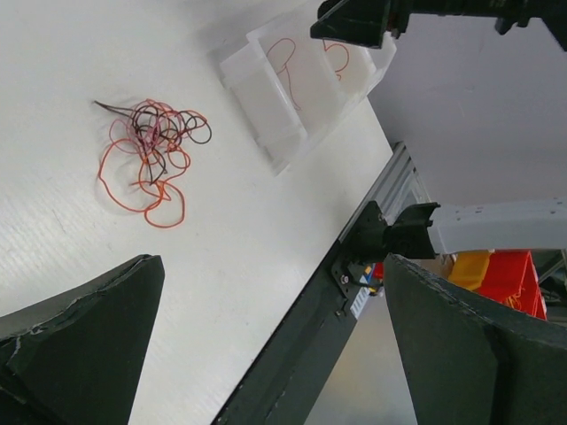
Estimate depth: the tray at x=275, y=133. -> Approximately 51.6 cm
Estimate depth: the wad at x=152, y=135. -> Approximately 42.4 cm
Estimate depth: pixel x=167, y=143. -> Approximately 43.7 cm
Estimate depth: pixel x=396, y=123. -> Approximately 85.5 cm
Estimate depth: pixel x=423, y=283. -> Approximately 11.1 cm
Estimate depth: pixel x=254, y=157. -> Approximately 53.1 cm
